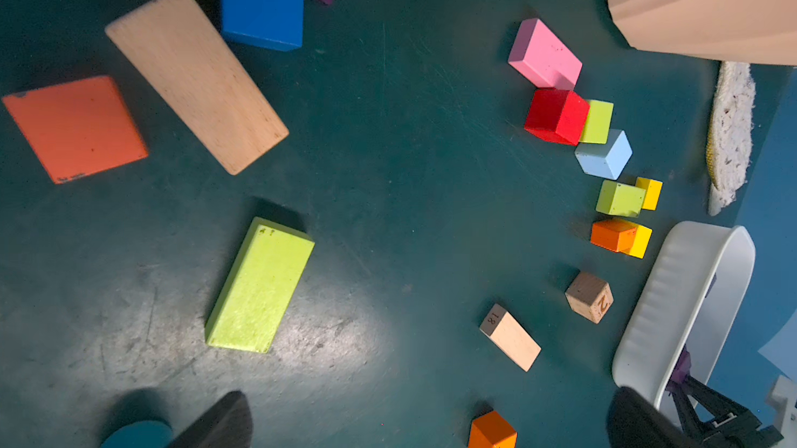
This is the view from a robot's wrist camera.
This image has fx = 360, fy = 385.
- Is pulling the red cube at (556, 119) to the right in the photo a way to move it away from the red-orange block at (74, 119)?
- yes
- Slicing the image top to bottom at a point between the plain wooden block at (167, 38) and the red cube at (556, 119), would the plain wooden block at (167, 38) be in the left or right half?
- left
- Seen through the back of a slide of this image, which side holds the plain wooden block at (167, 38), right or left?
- right
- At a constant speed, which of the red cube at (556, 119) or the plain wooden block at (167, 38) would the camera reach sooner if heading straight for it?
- the plain wooden block
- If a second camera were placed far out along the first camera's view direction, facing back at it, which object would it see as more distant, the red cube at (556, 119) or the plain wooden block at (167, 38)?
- the plain wooden block
